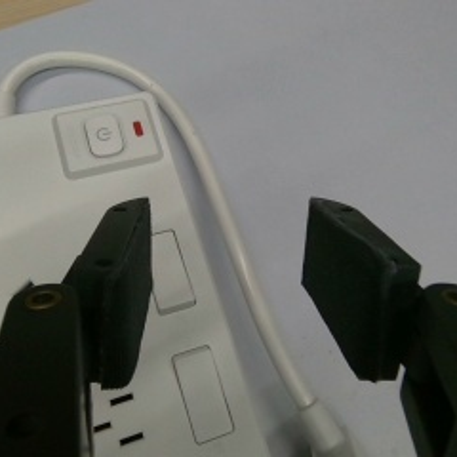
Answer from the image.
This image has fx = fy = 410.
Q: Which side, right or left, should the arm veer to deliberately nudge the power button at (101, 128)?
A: Left.
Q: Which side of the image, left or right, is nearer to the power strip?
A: Left.
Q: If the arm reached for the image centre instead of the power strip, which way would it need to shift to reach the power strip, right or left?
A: Left.
